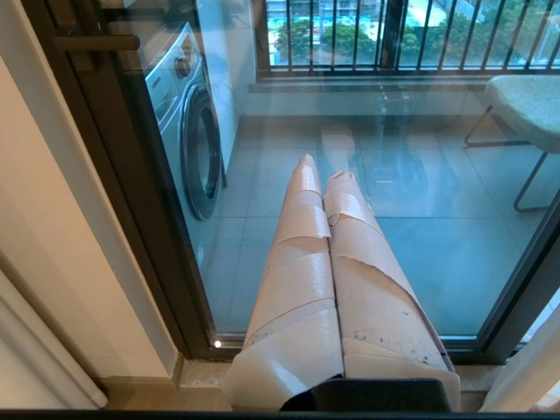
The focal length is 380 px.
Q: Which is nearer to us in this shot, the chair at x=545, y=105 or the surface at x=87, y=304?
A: The chair at x=545, y=105.
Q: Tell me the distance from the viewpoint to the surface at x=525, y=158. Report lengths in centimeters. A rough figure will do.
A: Approximately 73cm.
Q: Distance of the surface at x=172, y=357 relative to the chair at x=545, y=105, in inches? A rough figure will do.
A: Approximately 45in.
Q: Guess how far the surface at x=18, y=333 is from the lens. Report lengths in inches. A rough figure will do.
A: Approximately 31in.
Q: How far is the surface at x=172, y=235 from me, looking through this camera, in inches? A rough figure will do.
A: Approximately 34in.
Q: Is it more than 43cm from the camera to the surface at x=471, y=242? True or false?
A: True.
